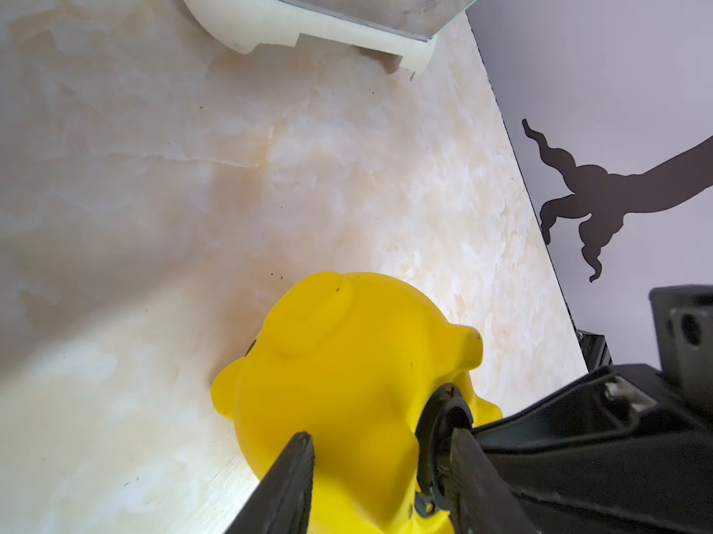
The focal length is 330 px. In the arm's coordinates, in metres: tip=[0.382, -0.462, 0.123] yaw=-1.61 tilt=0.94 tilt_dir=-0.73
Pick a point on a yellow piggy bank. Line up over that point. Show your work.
Yellow piggy bank: pixel (357, 347)
Spot straight below the gripper: (372, 449)
Error right in the picture ≈ 0.001 m
Error up in the picture ≈ 0.028 m
Picture right, in the arm's axes = (cos(yaw), sin(yaw)) = (cos(-1.61), sin(-1.61)) = (-0.039, -0.999)
Picture up, in the arm's axes = (-sin(yaw), cos(yaw)) = (0.999, -0.039)
Move = error right · picture right + error up · picture up = 0.001 · (-0.039, -0.999) + 0.028 · (0.999, -0.039) = (0.028, -0.002) m
New position = tip + move = (0.382, -0.462) + (0.028, -0.002) = (0.410, -0.464) m
Length of the move = √(0.028² + (-0.002)²) = 0.028 m
Lined up already (within 0.02 m)? 0.028 ≥ 0.02, so no
